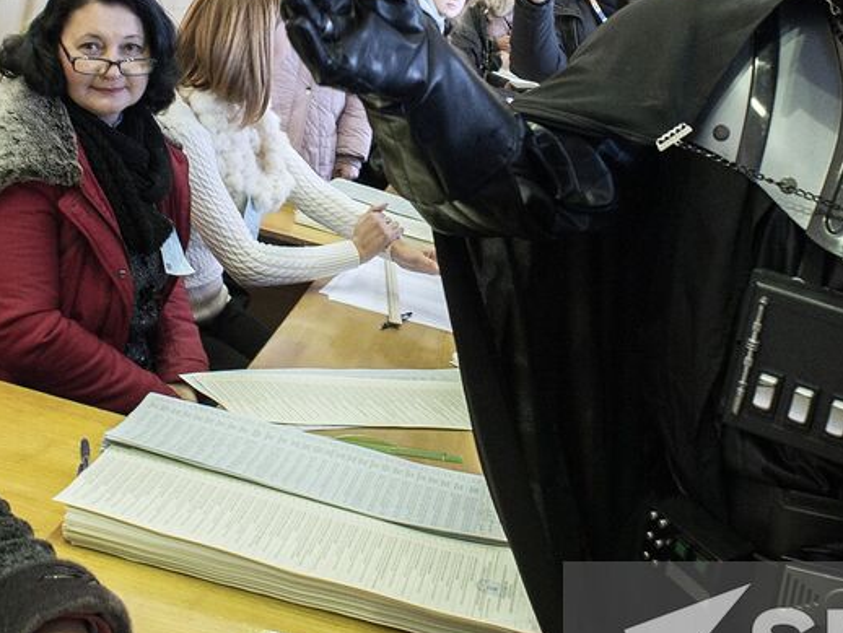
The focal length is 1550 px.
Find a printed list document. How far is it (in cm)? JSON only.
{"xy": [303, 554], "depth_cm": 126.3}
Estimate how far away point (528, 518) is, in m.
1.33
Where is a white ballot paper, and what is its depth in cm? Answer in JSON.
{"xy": [314, 469], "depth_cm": 141.9}
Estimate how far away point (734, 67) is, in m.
1.41
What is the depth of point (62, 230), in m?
1.79
